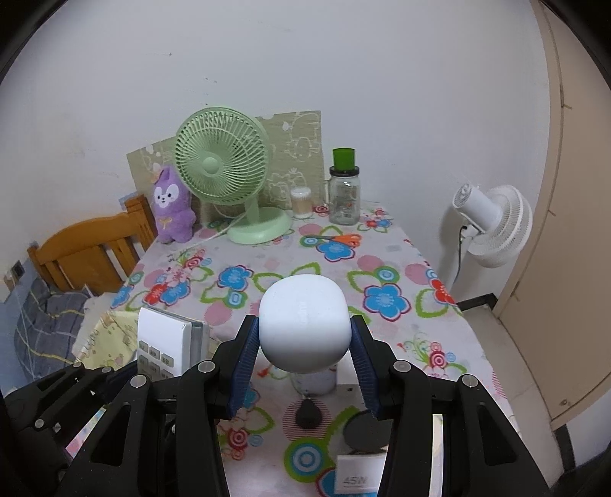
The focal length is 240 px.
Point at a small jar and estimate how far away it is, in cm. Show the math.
Pixel: (300, 194)
Edge pixels: (300, 187), (303, 219)
Apparent size = sqrt((303 - 300)^2 + (219 - 187)^2) = 32 px
Real size ≈ 8.7 cm
Depth = focal length * real size / apparent size = 240 * 8.7 / 32 = 65.2 cm
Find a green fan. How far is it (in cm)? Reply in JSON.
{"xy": [221, 149], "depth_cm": 37.6}
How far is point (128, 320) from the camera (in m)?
0.255
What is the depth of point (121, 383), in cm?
8.8
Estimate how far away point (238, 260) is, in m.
0.501
